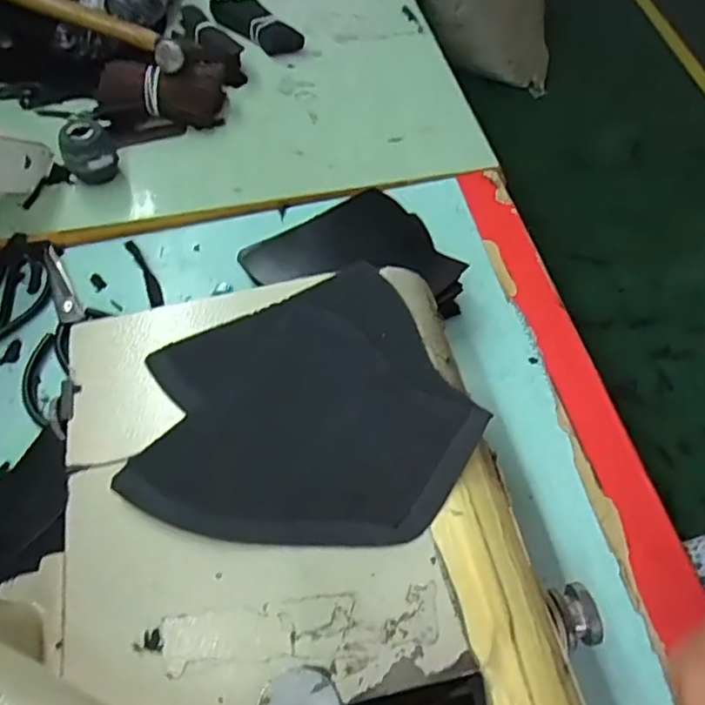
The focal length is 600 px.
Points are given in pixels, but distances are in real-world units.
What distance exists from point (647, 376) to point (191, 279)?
1073mm

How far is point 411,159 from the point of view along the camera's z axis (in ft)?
1.97

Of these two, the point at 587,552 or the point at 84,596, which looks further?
the point at 587,552

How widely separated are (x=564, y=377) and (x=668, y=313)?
1006 millimetres

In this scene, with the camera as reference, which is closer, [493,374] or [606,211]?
[493,374]

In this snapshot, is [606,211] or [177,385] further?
[606,211]

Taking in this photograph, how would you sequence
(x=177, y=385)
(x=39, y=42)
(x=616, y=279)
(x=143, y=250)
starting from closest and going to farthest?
1. (x=177, y=385)
2. (x=143, y=250)
3. (x=39, y=42)
4. (x=616, y=279)

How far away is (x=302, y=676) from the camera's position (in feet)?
0.82

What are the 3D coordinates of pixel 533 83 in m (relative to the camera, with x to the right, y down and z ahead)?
(0.490, -0.729, 1.638)

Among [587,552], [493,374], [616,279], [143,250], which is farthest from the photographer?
[616,279]

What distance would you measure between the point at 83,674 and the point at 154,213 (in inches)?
16.58

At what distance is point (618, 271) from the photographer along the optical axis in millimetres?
1406

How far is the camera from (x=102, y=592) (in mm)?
272

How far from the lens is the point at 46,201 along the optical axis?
1.859 feet

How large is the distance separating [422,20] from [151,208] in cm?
38.3

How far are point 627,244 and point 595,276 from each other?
5.35 inches

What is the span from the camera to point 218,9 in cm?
68.6

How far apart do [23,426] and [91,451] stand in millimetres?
196

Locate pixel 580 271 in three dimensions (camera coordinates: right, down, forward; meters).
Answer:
(0.534, -0.190, 1.411)

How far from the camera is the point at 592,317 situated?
1336 millimetres

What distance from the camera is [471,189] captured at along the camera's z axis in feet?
1.87

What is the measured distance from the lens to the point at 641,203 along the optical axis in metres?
1.49

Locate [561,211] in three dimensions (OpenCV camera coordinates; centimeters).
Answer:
(52.6, -35.3, 151.6)
